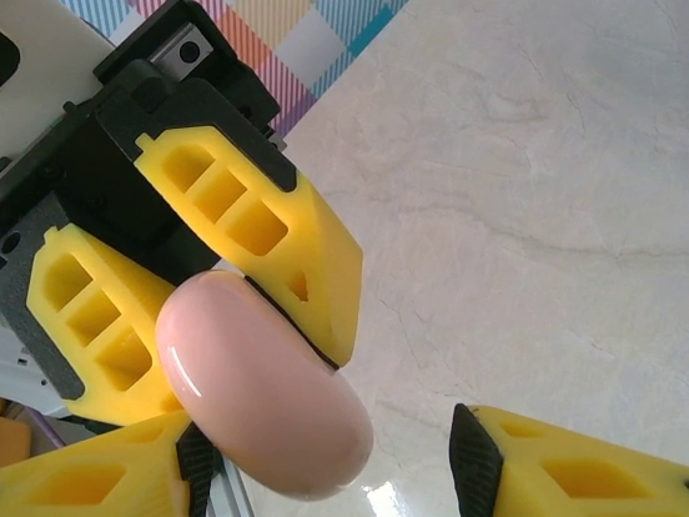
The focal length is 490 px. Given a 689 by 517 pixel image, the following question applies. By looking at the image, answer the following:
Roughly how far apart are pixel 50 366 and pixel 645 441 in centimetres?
35.3

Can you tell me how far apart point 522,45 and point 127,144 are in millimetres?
526

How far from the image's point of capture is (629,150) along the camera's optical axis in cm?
41.3

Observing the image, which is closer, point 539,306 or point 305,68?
point 539,306

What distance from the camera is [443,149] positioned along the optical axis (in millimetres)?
531

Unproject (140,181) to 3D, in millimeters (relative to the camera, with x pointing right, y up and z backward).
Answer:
(-57, 22, -135)

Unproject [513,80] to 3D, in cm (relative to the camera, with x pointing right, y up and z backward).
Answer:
(17.8, 18.7, -51.7)

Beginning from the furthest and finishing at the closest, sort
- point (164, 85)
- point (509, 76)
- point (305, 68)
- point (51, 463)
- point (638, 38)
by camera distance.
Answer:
point (305, 68) → point (509, 76) → point (638, 38) → point (164, 85) → point (51, 463)

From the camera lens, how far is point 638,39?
45.3 cm

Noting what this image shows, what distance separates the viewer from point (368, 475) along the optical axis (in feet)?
1.383

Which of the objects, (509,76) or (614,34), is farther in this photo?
(509,76)

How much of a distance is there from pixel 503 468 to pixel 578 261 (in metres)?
0.370

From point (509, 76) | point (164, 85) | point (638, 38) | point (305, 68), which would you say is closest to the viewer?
point (164, 85)

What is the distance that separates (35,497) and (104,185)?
0.088m

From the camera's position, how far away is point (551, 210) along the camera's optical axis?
43.0 cm

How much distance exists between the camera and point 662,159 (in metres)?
0.395

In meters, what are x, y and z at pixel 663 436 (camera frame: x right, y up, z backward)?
(0.203, -0.113, -0.321)

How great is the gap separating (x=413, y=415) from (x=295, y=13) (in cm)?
56.6

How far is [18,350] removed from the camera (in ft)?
1.540

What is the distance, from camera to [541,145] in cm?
46.4

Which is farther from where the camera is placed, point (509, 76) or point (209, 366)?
point (509, 76)

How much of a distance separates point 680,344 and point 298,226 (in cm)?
33.8

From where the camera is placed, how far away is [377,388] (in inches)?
17.86
